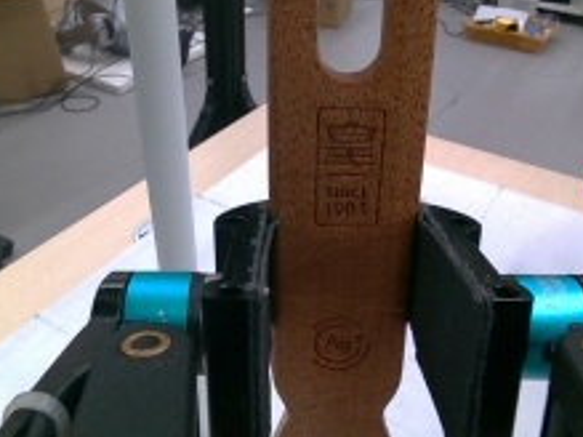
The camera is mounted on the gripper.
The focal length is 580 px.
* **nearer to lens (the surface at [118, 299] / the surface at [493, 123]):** The surface at [118, 299]
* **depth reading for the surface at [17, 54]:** 210.7cm
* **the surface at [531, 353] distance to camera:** 7.7cm
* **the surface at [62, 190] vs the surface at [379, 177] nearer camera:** The surface at [379, 177]
